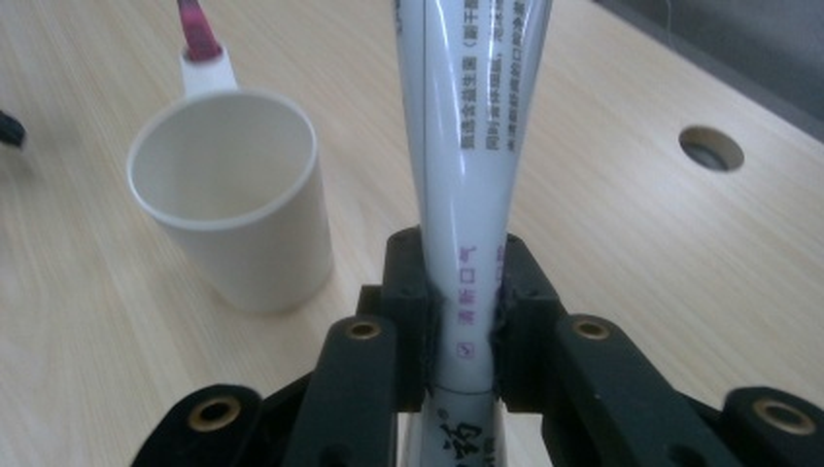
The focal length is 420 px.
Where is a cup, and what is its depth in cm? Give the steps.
Position in the image: (224, 166)
Edges: (174, 105), (325, 275)
Apparent span = sqrt((325 - 174)**2 + (275 - 105)**2) = 227 px
Actual span ~ 10.8 cm
Distance = focal length * actual span / apparent span = 420 * 10.8 / 227 = 20.0 cm
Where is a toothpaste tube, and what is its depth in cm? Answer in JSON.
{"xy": [471, 41], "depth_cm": 6.7}
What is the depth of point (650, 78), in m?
0.362
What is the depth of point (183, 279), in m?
0.246
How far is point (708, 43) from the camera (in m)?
1.497
